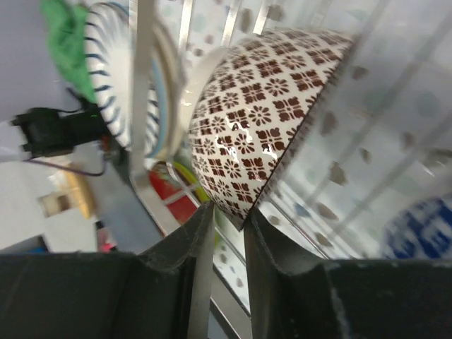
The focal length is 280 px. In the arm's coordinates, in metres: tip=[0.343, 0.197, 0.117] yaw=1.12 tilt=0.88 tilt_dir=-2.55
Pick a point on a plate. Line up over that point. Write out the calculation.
Plate: pixel (107, 35)
Where the gripper would land: (330, 152)
Gap right in the image ≈ -0.324 m
Gap up in the image ≈ 0.081 m
Image right, in the arm's axes = (cos(yaw), sin(yaw)) = (cos(1.12), sin(1.12)) = (0.436, 0.900)
Image up, in the arm's axes = (-sin(yaw), cos(yaw)) = (-0.900, 0.436)
Move = gap right × image right + gap up × image up = -0.324 × (0.436, 0.900) + 0.081 × (-0.900, 0.436) = (-0.214, -0.256) m
Target = tip + move = (0.343, 0.197) + (-0.214, -0.256) = (0.129, -0.059) m
Length of the move = √((-0.214)² + (-0.256)²) = 0.334 m
Lined up to begin with (within 0.02 m)? 0.334 ≥ 0.02, so no
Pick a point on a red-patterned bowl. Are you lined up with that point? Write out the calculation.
Red-patterned bowl: pixel (261, 92)
Where the gripper would land: (330, 152)
Gap right in the image ≈ 0.021 m (as if seen from straight overhead; perspective puts the point's pixel left of the landing spot)
Gap up in the image ≈ 0.064 m
Image right, in the arm's axes = (cos(yaw), sin(yaw)) = (cos(1.12), sin(1.12)) = (0.436, 0.900)
Image up, in the arm's axes = (-sin(yaw), cos(yaw)) = (-0.900, 0.436)
Move = gap right × image right + gap up × image up = 0.021 × (0.436, 0.900) + 0.064 × (-0.900, 0.436) = (-0.048, 0.047) m
Target = tip + move = (0.343, 0.197) + (-0.048, 0.047) = (0.295, 0.244) m
Length of the move = √((-0.048)² + 0.047²) = 0.067 m
Lined up (within 0.02 m)? 0.067 ≥ 0.02, so no
